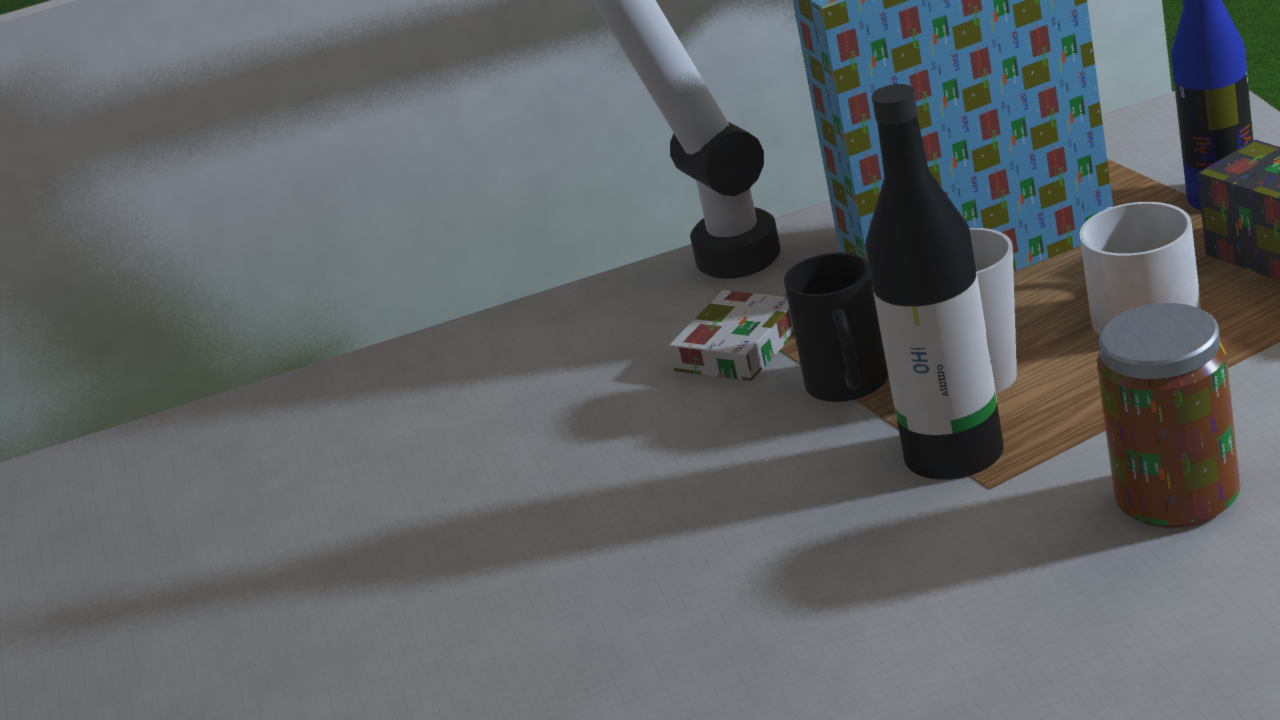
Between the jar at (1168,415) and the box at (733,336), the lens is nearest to the jar.
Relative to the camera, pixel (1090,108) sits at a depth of 2.12 m.
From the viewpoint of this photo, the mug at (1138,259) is 1.97 m away.
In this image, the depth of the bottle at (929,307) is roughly 1.83 m.
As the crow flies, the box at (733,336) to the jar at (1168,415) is 0.46 m.
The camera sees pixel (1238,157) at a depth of 2.08 m.
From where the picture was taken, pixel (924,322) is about 1.84 m away.
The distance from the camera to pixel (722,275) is 2.24 m.
